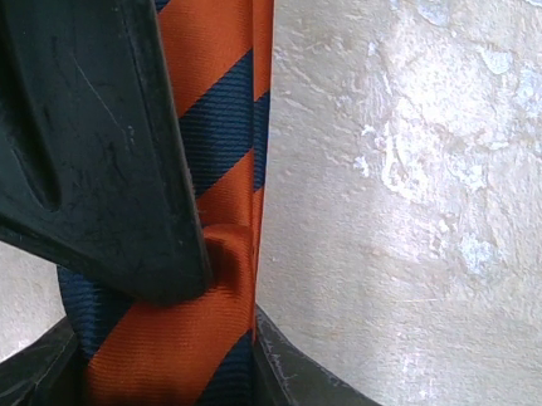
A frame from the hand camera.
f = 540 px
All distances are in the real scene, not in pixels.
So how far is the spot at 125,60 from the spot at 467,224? 11.7 centimetres
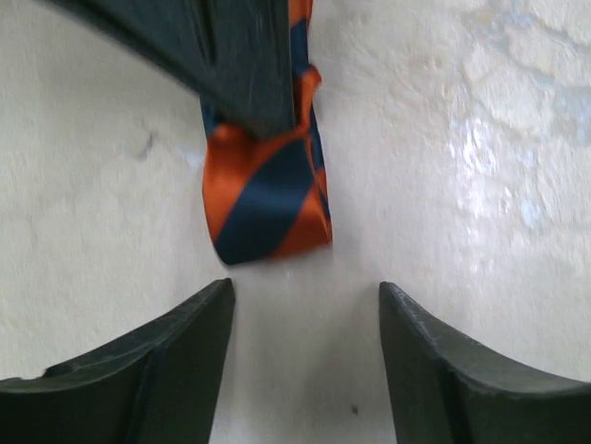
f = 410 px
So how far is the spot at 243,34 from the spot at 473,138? 9.6 centimetres
